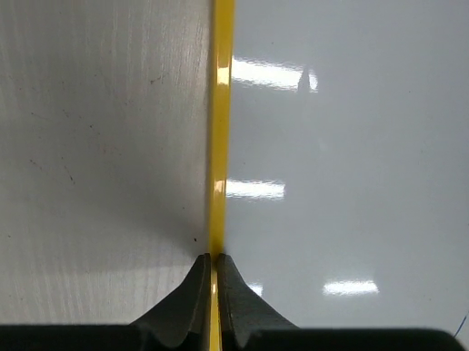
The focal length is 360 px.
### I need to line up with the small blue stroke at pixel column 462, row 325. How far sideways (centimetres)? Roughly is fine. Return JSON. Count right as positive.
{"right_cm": 15}

